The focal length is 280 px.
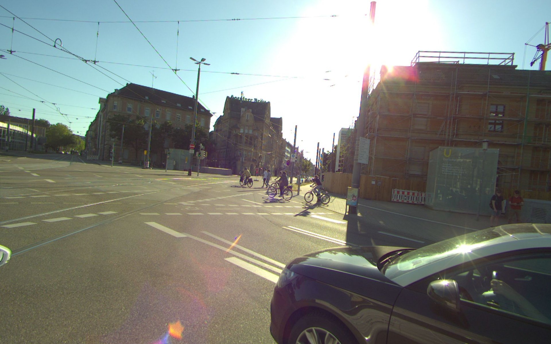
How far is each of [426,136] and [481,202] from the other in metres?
13.4

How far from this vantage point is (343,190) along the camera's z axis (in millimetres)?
26976

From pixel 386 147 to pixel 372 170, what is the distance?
11.6 ft

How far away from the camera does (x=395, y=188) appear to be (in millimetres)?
23982

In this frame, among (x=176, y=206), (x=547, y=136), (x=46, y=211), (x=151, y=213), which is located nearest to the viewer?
(x=46, y=211)

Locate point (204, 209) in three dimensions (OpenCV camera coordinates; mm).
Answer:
(-2550, 1017, 10047)

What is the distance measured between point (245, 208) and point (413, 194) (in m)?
17.2

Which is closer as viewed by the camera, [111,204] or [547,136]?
[111,204]

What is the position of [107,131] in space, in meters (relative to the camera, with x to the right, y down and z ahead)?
(-41.62, -11.44, 69.54)

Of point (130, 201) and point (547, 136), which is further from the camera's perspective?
point (547, 136)

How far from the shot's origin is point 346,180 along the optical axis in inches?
1051

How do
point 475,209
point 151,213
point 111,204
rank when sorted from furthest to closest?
point 475,209 → point 111,204 → point 151,213

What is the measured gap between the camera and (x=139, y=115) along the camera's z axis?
70.1 metres

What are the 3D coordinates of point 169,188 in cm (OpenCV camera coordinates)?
(-615, 50, 1618)

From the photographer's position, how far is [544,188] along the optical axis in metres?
25.5

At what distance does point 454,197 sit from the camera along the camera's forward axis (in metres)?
18.7

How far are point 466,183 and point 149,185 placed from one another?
2019cm

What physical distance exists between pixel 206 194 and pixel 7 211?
30.0 feet

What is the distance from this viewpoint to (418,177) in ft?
89.8

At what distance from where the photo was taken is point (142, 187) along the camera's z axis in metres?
15.6

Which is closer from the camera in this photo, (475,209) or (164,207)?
(164,207)

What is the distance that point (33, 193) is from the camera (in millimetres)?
9354

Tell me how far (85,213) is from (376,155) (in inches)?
968
